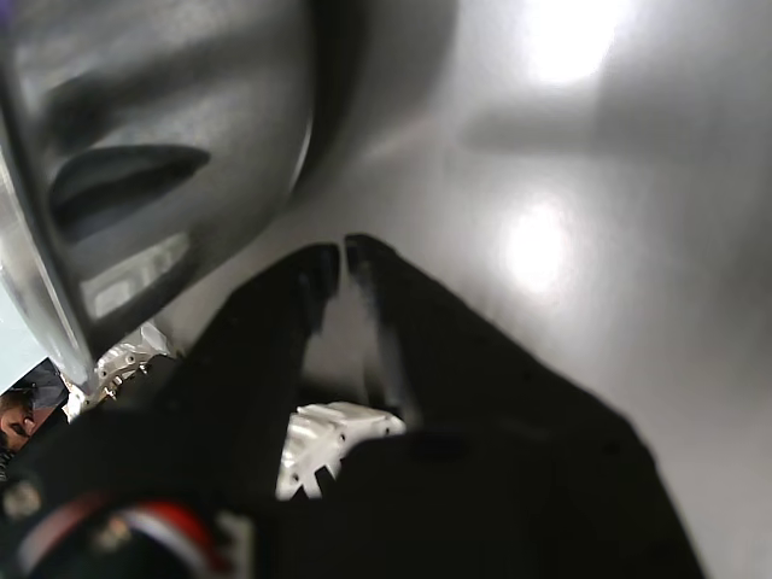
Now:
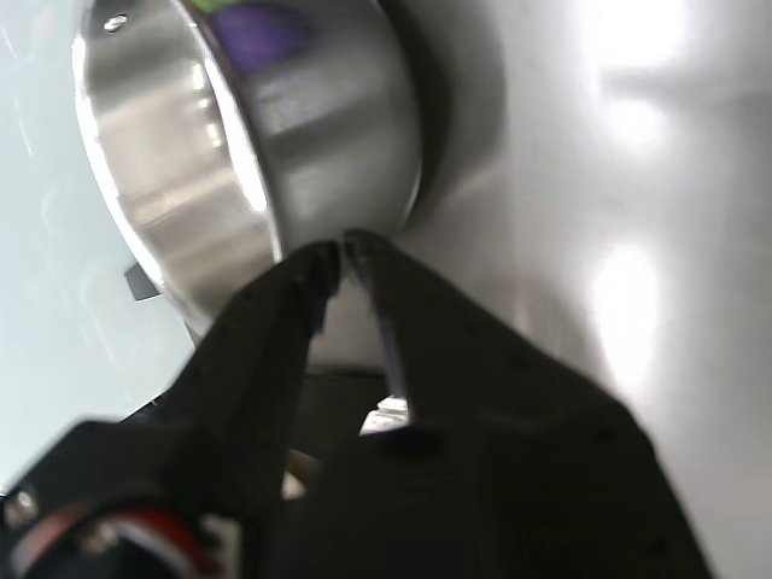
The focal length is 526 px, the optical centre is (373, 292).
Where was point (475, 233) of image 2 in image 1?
[391, 212]
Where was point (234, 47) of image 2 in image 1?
out of view
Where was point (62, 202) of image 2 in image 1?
out of view
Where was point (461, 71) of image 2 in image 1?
out of view
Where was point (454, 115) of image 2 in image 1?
[372, 47]
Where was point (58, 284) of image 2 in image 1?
out of view
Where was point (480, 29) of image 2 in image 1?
out of view
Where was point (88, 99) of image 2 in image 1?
out of view
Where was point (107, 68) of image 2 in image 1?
out of view
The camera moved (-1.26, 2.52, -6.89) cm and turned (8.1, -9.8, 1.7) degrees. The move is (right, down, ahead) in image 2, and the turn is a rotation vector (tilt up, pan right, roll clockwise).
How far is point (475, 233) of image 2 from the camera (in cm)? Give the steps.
Same point in image 1: (391, 212)
Lens distortion: small
Without the rotation = (391, 212) rotated by (-8.1, 9.8, -1.7) degrees = (481, 284)
Disparity in y = 284 − 233 = 51 px
Pixels from centre = 284 − 292 = -8 px
Depth = (focal length × move down − pixels from centre × move ahead) ÷ disparity = (526 × 2.52 − (-8) × (-6.89)) ÷ 51 = (1325.52 − 55.12) ÷ 51 = 1270.4 ÷ 51 = 24.9 cm
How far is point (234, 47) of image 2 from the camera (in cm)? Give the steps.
Same point in image 1: out of view, so can't triangulate
Estimated depth ≈ 14.3 cm
